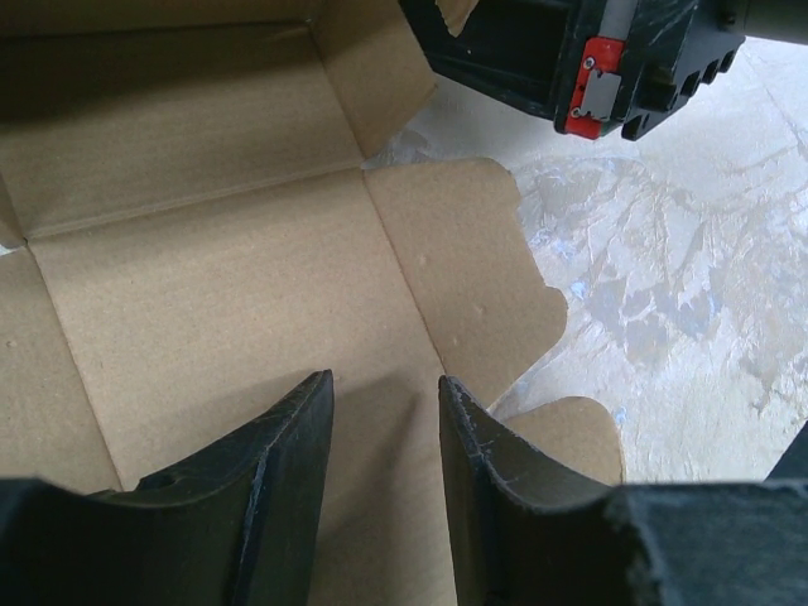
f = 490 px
How far is the box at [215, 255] from the end effector fingertips?
About 6.5 centimeters straight-line.
